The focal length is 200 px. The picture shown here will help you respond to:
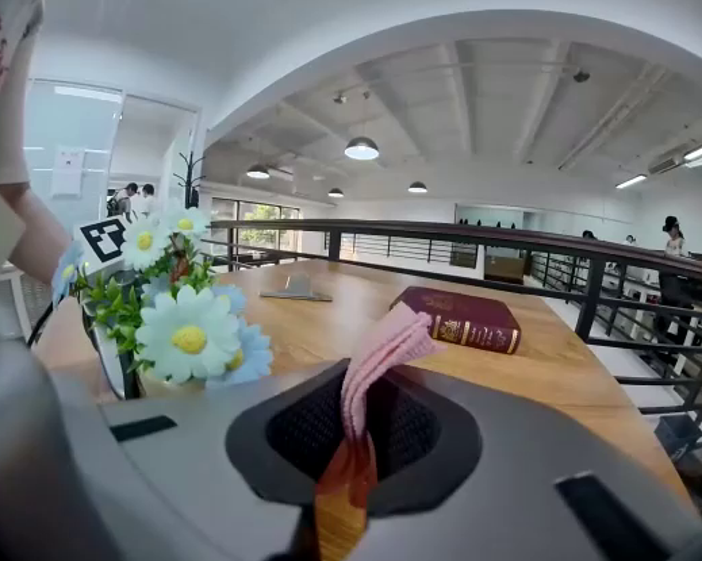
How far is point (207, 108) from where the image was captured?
65.54 inches

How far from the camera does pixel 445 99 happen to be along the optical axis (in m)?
2.686

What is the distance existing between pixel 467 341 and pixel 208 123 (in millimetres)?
3088

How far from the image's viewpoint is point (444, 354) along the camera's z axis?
28.5cm

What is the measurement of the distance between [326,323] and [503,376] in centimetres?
29.5

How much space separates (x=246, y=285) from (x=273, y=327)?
267mm

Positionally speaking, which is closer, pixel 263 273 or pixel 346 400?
pixel 346 400

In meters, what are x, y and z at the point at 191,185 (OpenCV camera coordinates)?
(-1.736, -0.976, 1.765)

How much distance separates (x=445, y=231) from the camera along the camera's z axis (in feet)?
2.575

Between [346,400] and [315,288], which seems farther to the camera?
[315,288]

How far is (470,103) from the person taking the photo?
104.15 inches

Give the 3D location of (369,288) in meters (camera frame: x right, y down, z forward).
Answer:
(0.056, 0.024, 0.605)

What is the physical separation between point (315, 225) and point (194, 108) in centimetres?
229.4

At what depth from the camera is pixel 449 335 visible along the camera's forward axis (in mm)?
313

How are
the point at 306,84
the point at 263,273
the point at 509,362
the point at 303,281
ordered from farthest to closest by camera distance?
the point at 306,84 > the point at 263,273 > the point at 303,281 > the point at 509,362

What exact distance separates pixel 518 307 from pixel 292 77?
1986 millimetres

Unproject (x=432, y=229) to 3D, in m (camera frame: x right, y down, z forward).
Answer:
(0.347, -0.218, 0.819)

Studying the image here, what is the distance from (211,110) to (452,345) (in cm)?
313.5

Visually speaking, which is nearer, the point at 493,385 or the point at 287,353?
the point at 493,385

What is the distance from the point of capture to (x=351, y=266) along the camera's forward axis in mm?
916

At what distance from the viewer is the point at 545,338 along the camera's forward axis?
30.4cm

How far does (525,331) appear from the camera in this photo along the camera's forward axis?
34.1 centimetres

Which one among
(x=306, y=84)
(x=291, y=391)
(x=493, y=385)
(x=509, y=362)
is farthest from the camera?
(x=306, y=84)
